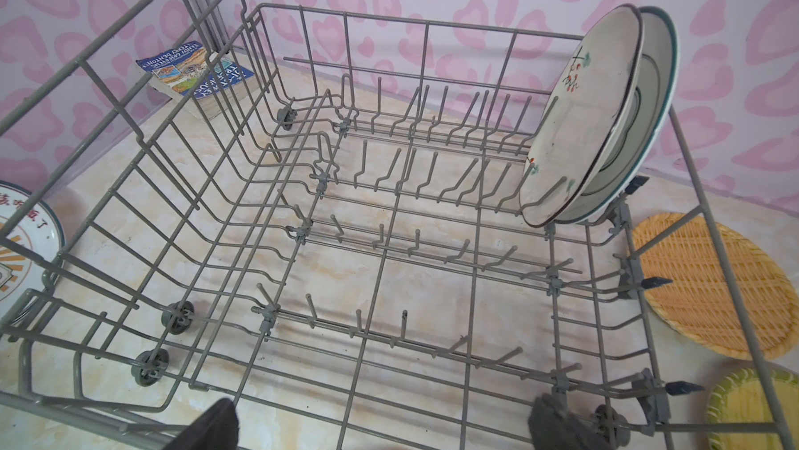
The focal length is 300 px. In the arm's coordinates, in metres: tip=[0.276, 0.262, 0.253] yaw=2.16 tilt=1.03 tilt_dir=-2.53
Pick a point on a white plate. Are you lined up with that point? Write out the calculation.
White plate: at (578, 135)
Where the gripper would land if lowered vertically: (385, 436)
Error right in the picture: about 0.203 m
Error up in the picture: about 0.246 m
Picture right, in the arm's axes = (cos(yaw), sin(yaw)) = (cos(2.16), sin(2.16)) = (-0.556, 0.831)
Picture up, in the arm's axes = (-sin(yaw), cos(yaw)) = (-0.831, -0.556)
Move = error right * picture right + error up * picture up = 0.203 * (-0.556, 0.831) + 0.246 * (-0.831, -0.556) = (-0.317, 0.032) m
Target = tip + move = (0.276, 0.262) + (-0.317, 0.032) = (-0.041, 0.294) m
Distance to move = sqrt((-0.317)^2 + 0.032^2) = 0.319 m
Lined up (within 0.02 m)? 0.319 >= 0.02, so no
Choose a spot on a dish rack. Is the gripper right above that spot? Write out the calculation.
Dish rack: at (311, 178)
Where the gripper would land if lowered vertically: (385, 436)
Error right in the picture: about -0.106 m
Error up in the picture: about 0.305 m
Picture right, in the arm's axes = (cos(yaw), sin(yaw)) = (cos(2.16), sin(2.16)) = (-0.556, 0.831)
Picture up, in the arm's axes = (-sin(yaw), cos(yaw)) = (-0.831, -0.556)
Move = error right * picture right + error up * picture up = -0.106 * (-0.556, 0.831) + 0.305 * (-0.831, -0.556) = (-0.195, -0.258) m
Target = tip + move = (0.276, 0.262) + (-0.195, -0.258) = (0.081, 0.004) m
Distance to move = sqrt((-0.195)^2 + (-0.258)^2) = 0.323 m
Lined up (within 0.02 m)? 0.323 >= 0.02, so no
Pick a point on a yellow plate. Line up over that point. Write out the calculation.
Yellow plate: at (732, 395)
Where the gripper would land if lowered vertically: (385, 436)
Error right in the picture: about 0.349 m
Error up in the picture: about 0.033 m
Picture right, in the arm's axes = (cos(yaw), sin(yaw)) = (cos(2.16), sin(2.16)) = (-0.556, 0.831)
Picture up, in the arm's axes = (-sin(yaw), cos(yaw)) = (-0.831, -0.556)
Move = error right * picture right + error up * picture up = 0.349 * (-0.556, 0.831) + 0.033 * (-0.831, -0.556) = (-0.221, 0.272) m
Target = tip + move = (0.276, 0.262) + (-0.221, 0.272) = (0.055, 0.534) m
Distance to move = sqrt((-0.221)^2 + 0.272^2) = 0.350 m
Lined up before moving (within 0.02 m)? 0.350 >= 0.02, so no
